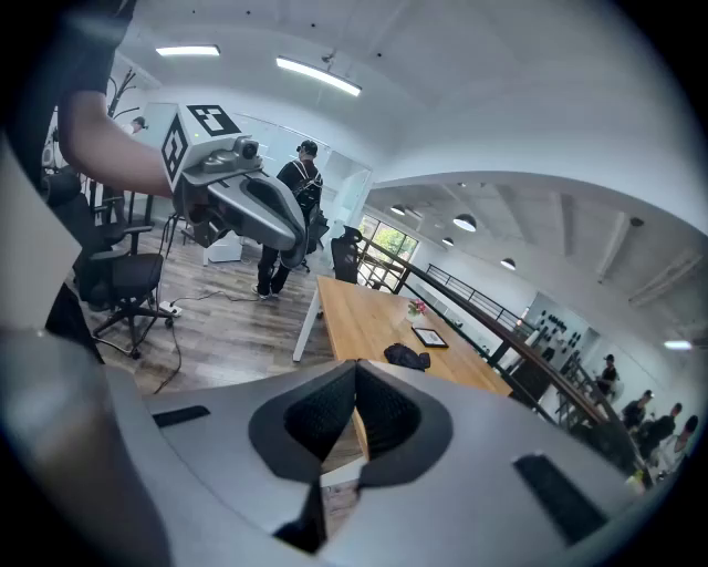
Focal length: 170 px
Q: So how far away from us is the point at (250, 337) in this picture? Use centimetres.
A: 124.6
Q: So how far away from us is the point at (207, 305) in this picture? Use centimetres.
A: 127.7
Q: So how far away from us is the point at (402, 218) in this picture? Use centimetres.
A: 586.2
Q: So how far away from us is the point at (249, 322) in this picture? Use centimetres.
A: 138.2
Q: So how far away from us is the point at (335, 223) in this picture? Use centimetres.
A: 364.4
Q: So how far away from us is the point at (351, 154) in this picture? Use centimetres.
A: 285.5
